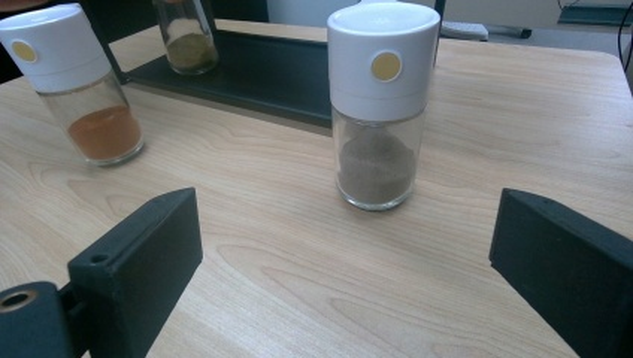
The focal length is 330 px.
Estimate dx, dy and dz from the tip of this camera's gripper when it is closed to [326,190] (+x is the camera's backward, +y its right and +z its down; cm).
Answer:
(-15.0, 0.0, 0.0)

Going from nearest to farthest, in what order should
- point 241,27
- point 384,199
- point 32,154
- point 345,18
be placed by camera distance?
point 345,18
point 384,199
point 32,154
point 241,27

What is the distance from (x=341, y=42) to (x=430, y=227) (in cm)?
13.8

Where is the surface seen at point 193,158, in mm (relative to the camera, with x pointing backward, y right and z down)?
(-307, -116, -20)

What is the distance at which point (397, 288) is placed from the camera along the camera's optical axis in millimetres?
193

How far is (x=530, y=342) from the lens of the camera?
0.541 feet

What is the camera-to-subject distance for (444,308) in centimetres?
18.2

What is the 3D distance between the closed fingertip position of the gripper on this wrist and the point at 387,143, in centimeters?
9.3

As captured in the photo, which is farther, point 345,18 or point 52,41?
point 52,41

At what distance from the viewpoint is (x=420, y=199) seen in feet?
0.810

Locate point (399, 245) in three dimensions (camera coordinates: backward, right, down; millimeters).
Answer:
(-216, 56, 43)

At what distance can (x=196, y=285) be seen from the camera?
0.204m

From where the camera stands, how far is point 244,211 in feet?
0.824

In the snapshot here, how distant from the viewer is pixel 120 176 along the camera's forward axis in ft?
0.969

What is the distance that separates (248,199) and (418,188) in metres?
0.135

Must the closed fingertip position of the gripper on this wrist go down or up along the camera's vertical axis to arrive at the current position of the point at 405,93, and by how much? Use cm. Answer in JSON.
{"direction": "up", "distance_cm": 5.4}

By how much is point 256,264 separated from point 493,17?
63.30 inches

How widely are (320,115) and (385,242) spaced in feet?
0.523

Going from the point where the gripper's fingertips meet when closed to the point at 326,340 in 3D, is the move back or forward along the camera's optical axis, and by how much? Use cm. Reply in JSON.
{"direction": "forward", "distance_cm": 6.1}

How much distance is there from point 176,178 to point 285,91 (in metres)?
0.165

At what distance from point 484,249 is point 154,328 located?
20.1cm

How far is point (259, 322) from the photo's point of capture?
183mm

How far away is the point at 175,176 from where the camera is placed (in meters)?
0.289

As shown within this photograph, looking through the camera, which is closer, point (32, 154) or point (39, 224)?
point (39, 224)

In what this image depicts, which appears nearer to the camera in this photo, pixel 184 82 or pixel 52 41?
pixel 52 41

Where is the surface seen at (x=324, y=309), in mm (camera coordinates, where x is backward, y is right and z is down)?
(-186, 5, 74)

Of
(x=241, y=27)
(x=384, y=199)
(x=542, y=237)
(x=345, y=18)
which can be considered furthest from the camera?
(x=241, y=27)
